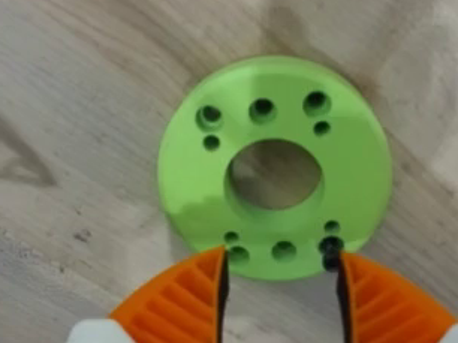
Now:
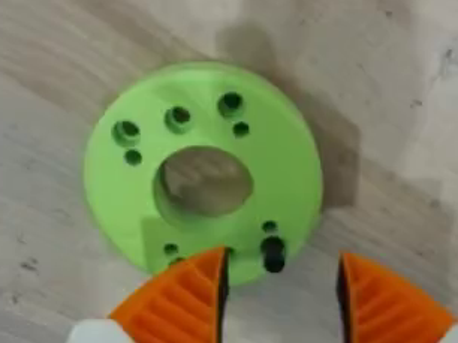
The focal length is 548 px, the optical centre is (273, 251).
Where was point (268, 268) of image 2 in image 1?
[325, 266]
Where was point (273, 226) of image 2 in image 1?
[335, 227]
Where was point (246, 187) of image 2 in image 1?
[314, 185]
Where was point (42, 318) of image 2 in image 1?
[85, 290]
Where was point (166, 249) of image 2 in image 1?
[227, 237]
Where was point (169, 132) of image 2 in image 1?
[252, 122]
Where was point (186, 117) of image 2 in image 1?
[270, 110]
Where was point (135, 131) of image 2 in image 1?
[216, 117]
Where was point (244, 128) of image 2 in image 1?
[325, 127]
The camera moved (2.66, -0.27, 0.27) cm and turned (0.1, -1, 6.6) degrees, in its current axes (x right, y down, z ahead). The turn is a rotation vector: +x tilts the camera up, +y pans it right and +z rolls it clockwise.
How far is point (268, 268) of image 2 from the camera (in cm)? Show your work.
Same point in image 1: (325, 266)
Lens distortion: small
Corrected for the turn = (325, 266) rotated by (-0.1, 1, -6.6) degrees = (336, 260)
Shift in x = 336 - 268 = 68 px
Pixels from centre = 336 - 273 = 63 px
Depth = (focal length · move right - pixels from centre · move ahead) / shift = (548 · 2.66 - 63 · 0.27) / 68 = (1457.68 - 17.01) / 68 = 1440.67 / 68 = 21.2 cm
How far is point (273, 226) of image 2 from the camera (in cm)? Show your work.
Same point in image 1: (335, 227)
Lens distortion: small
Corrected for the turn = (335, 227) rotated by (-0.1, 1, -6.6) degrees = (342, 220)
Shift in x = 342 - 273 = 69 px
Pixels from centre = 342 - 273 = 69 px
Depth = (focal length · move right - pixels from centre · move ahead) / shift = (548 · 2.66 - 69 · 0.27) / 69 = (1457.68 - 18.63) / 69 = 1439.05 / 69 = 20.9 cm
